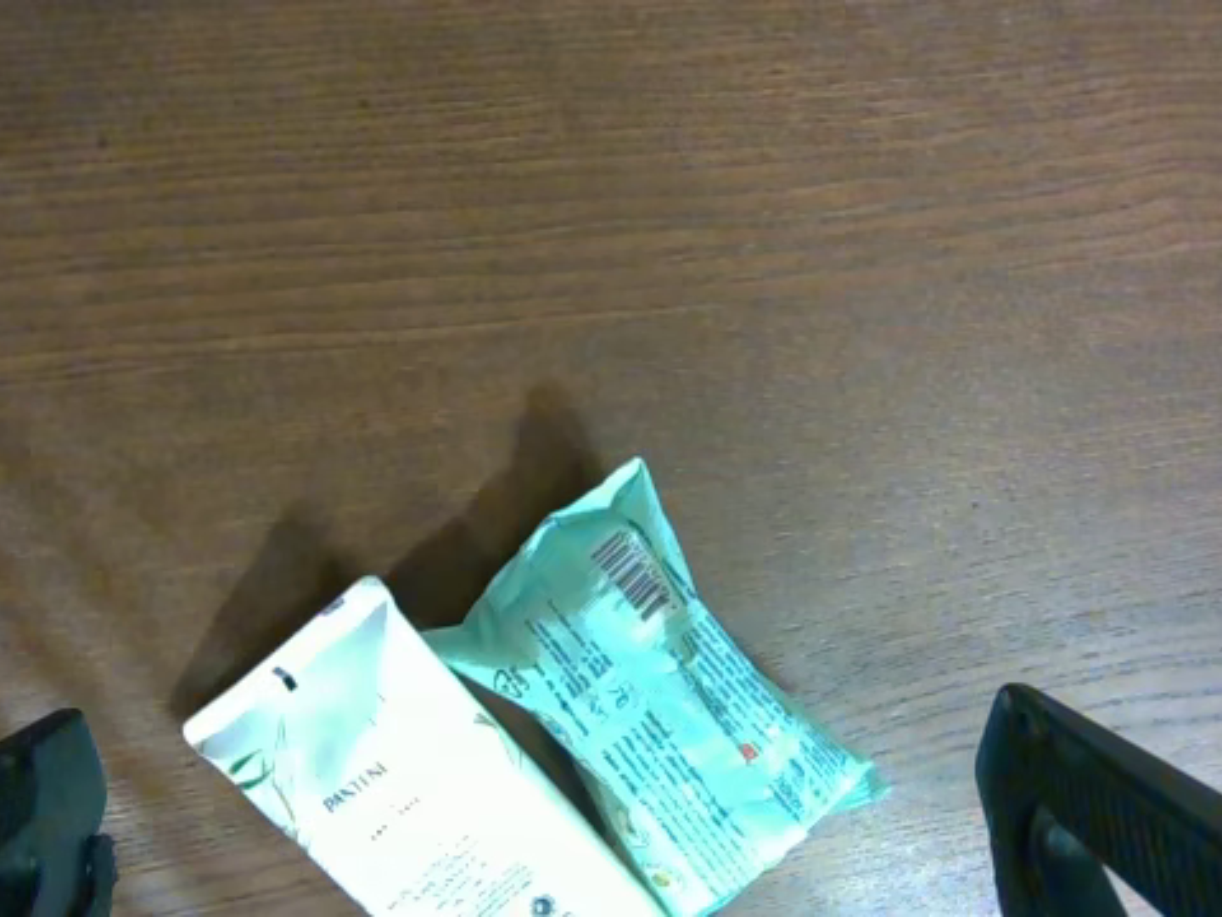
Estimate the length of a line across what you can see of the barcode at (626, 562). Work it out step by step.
True size ≈ 2.4 cm
Endpoints: (606, 539), (663, 607)
Size in pixels = √((663 − 606)² + (607 − 539)²) = 89 px
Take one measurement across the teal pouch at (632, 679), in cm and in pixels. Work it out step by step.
True size ≈ 11.1 cm
Endpoints: (527, 540), (771, 864)
Size in pixels = √((771 − 527)² + (864 − 540)²) = 406 px
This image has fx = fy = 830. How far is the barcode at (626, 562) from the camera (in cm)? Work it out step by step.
Distance = focal length × true size / size in pixels = 830 × 2.4 / 89 = 22.4 cm
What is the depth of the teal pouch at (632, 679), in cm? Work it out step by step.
Distance = focal length × true size / size in pixels = 830 × 11.1 / 406 = 22.7 cm
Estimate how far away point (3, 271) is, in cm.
21.2
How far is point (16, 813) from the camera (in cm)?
7.6
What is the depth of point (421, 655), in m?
0.215
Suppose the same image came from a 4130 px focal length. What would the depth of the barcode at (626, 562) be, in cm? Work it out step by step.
Distance = focal length × true size / size in pixels = 4130 × 2.4 / 89 = 111.4 cm
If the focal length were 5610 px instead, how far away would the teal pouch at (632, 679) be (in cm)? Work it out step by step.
Distance = focal length × true size / size in pixels = 5610 × 11.1 / 406 = 153.4 cm
